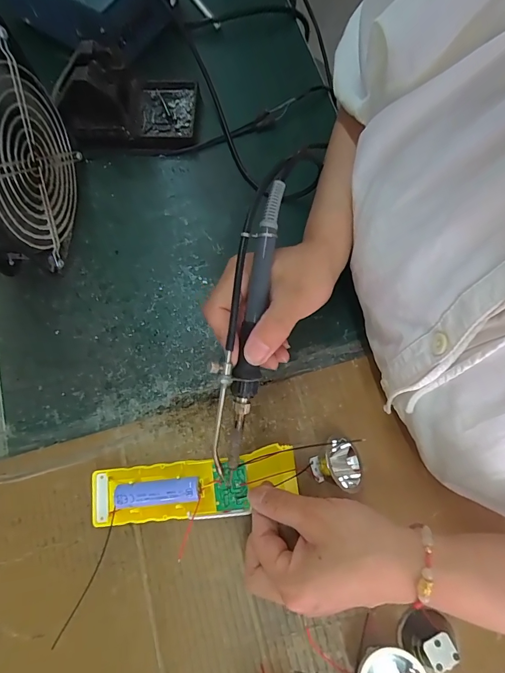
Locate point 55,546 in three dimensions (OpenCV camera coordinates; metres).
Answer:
(-0.155, 0.166, 0.287)

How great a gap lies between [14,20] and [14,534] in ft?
1.559

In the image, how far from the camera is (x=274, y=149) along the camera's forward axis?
0.428 metres

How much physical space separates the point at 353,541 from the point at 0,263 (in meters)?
0.361

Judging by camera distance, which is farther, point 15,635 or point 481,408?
point 15,635

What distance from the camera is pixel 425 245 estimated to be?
21.7cm

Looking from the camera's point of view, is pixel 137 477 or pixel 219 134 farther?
pixel 219 134

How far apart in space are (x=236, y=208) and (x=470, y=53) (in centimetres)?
24.3

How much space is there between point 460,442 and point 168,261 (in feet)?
0.936

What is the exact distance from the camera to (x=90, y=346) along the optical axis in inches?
13.40

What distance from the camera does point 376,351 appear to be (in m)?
0.295

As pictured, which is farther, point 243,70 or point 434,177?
point 243,70

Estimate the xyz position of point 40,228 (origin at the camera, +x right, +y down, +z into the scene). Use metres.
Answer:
(-0.177, -0.089, 0.310)

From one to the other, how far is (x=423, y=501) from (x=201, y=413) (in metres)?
0.193

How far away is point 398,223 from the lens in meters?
0.238

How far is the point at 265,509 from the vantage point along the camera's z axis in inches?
10.06

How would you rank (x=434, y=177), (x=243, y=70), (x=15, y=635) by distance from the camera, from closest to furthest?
(x=434, y=177) < (x=15, y=635) < (x=243, y=70)

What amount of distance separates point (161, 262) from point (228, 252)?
6.6cm

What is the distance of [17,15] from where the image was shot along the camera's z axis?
363mm

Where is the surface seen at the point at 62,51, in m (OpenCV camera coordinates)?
(-0.195, -0.292, 0.387)

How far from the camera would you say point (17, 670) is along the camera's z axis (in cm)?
26.5

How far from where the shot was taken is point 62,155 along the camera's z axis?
33.5 cm

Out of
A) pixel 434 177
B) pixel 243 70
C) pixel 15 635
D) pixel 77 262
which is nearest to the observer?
pixel 434 177
